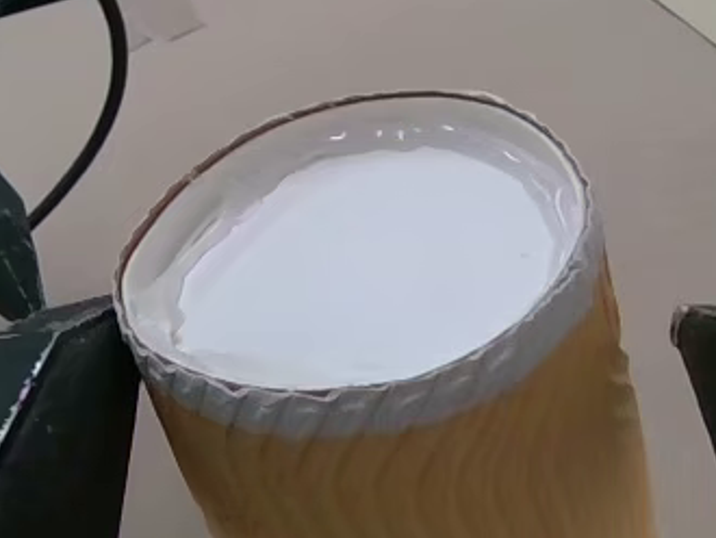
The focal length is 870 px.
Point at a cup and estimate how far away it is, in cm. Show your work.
Pixel: (367, 304)
Opposite edges: (174, 450), (625, 358)
Size in the image = sqrt((625 - 174)^2 + (450 - 358)^2) = 460 px
Real size: about 5.0 cm
Depth = focal length * real size / size in the image = 870 * 5.0 / 460 = 9.5 cm
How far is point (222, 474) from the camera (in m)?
0.090
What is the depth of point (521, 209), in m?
0.098
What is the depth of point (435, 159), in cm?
10.9
